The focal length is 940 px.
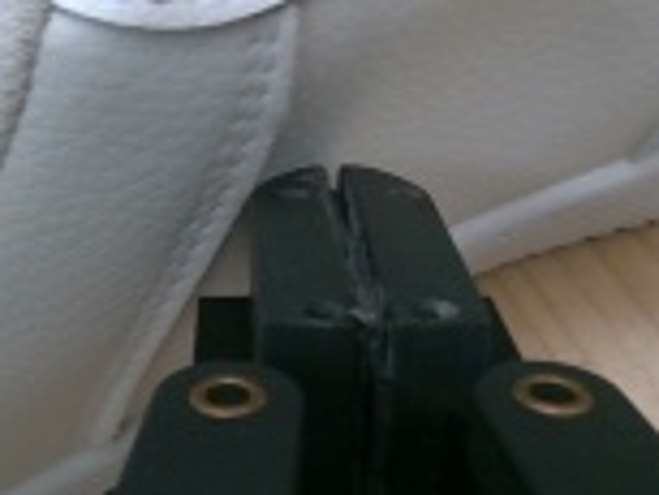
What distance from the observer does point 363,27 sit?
90 millimetres

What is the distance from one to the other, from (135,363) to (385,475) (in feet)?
0.091

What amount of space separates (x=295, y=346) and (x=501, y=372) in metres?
0.016

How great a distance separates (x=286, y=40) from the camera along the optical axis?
0.277ft

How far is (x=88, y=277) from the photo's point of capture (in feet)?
0.307

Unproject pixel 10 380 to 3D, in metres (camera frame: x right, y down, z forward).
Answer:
(-0.035, 0.014, 0.100)

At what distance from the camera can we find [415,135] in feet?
0.306

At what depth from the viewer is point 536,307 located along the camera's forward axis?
0.157m

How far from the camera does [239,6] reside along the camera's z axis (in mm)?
79

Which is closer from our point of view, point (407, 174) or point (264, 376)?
point (264, 376)

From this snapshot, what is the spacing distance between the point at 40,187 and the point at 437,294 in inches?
1.46

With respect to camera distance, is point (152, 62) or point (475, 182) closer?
point (152, 62)

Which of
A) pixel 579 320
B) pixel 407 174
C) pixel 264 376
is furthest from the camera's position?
pixel 579 320

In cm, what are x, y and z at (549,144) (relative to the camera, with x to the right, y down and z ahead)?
(2.8, -1.4, 12.3)

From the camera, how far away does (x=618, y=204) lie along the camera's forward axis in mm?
142

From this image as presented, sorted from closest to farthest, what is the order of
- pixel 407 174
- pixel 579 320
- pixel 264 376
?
pixel 264 376
pixel 407 174
pixel 579 320

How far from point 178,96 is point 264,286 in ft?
0.061

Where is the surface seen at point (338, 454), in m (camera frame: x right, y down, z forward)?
(0.001, 0.017, 0.080)

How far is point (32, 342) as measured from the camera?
3.81 inches

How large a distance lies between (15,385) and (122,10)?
0.046 metres

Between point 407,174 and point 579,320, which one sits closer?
point 407,174

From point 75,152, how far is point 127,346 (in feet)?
0.063

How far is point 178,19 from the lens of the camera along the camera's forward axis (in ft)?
0.255
